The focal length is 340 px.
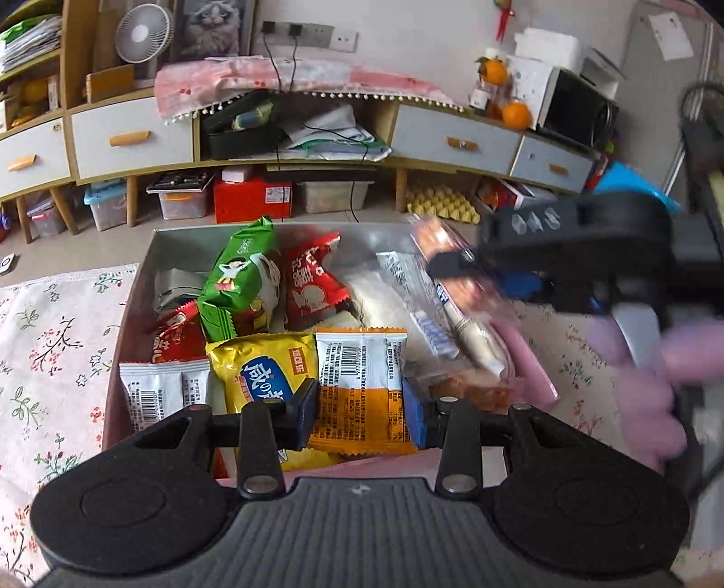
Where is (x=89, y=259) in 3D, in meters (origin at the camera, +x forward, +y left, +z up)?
(0.712, 0.752, 0.133)

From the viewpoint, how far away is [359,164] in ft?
2.990

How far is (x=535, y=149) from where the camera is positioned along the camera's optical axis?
100.6cm

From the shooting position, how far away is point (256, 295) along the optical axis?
18.7cm

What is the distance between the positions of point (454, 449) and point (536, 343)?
24.8 cm

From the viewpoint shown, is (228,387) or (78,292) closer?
(228,387)

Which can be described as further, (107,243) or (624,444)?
(107,243)

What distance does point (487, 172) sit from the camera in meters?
1.044

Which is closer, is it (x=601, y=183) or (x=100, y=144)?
(x=100, y=144)

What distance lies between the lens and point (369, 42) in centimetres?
87.1

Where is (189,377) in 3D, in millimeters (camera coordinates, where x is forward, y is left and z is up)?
(143, 80, -33)

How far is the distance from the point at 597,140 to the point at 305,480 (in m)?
1.518

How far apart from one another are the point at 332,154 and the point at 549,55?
85.9cm

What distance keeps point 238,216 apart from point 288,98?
0.371 meters

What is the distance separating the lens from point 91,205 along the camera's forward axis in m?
0.731

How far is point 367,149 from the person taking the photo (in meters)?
0.828

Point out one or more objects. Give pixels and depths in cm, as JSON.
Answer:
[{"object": "box", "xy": [131, 294], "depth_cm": 17.3}]

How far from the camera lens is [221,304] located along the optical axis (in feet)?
0.563
